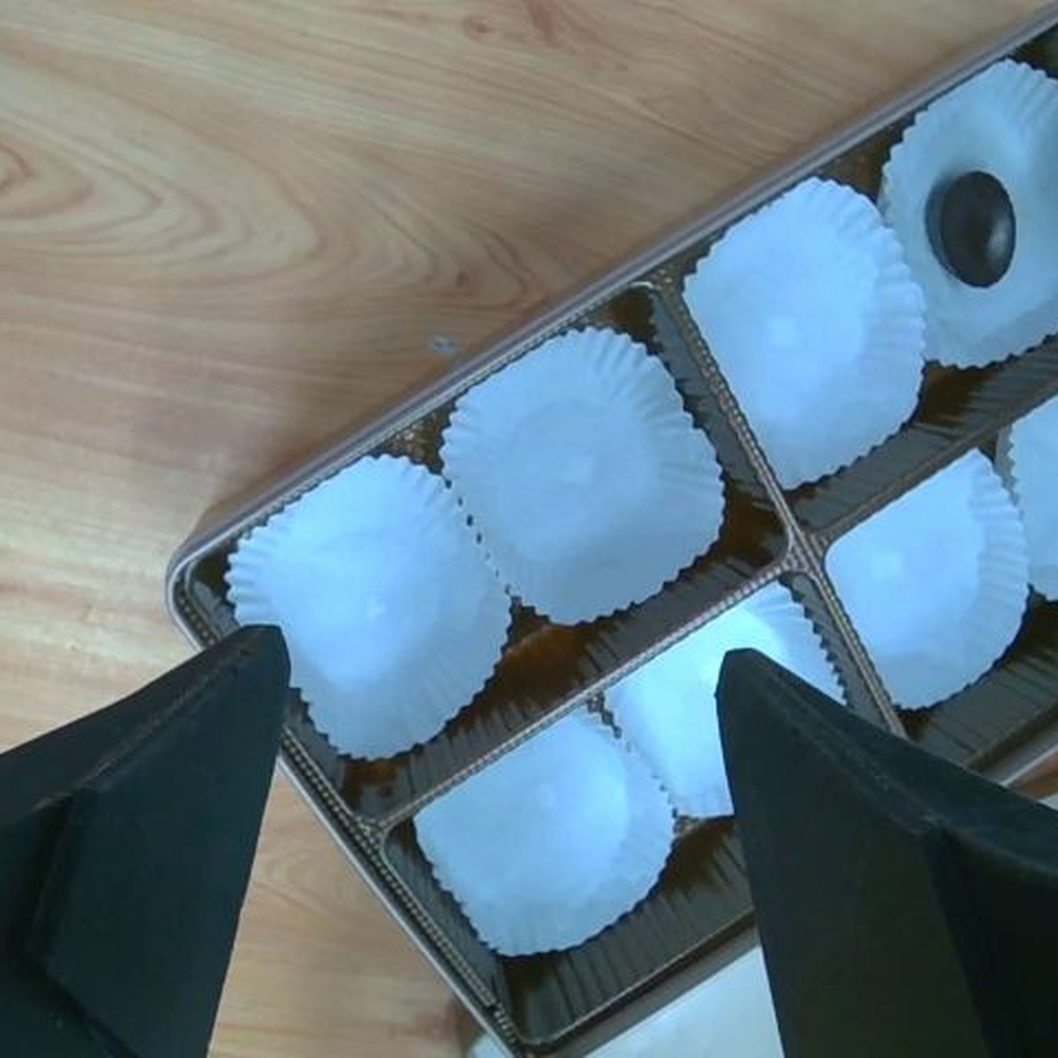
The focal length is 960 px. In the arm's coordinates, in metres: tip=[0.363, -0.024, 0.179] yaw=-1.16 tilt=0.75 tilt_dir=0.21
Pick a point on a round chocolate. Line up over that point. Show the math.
Round chocolate: at (970, 203)
Where the gripper would land: (417, 525)
Gap right in the image ~ 0.176 m
Gap up in the image ~ 0.104 m
Image right, in the arm's axes = (cos(yaw), sin(yaw)) = (cos(-1.16), sin(-1.16)) = (0.399, -0.917)
Image up, in the arm's axes = (-sin(yaw), cos(yaw)) = (0.917, 0.399)
Move = gap right * image right + gap up * image up = 0.176 * (0.399, -0.917) + 0.104 * (0.917, 0.399) = (0.166, -0.120) m
Goal = tip + move = (0.363, -0.024) + (0.166, -0.120) = (0.529, -0.144) m
Distance to move = sqrt(0.166**2 + (-0.120)**2) = 0.205 m
Already lined up (within 0.02 m)? 0.205 >= 0.02, so no
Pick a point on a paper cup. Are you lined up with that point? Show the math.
Paper cup: at (580, 463)
Where the gripper would land: (417, 525)
Gap right in the image ~ 0.054 m
Gap up in the image ~ 0.019 m
Image right, in the arm's axes = (cos(yaw), sin(yaw)) = (cos(-1.16), sin(-1.16)) = (0.399, -0.917)
Image up, in the arm's axes = (-sin(yaw), cos(yaw)) = (0.917, 0.399)
Move = gap right * image right + gap up * image up = 0.054 * (0.399, -0.917) + 0.019 * (0.917, 0.399) = (0.039, -0.042) m
Goal = tip + move = (0.363, -0.024) + (0.039, -0.042) = (0.402, -0.066) m
Distance to move = sqrt(0.039**2 + (-0.042)**2) = 0.057 m
Lined up (within 0.02 m)? 0.057 >= 0.02, so no
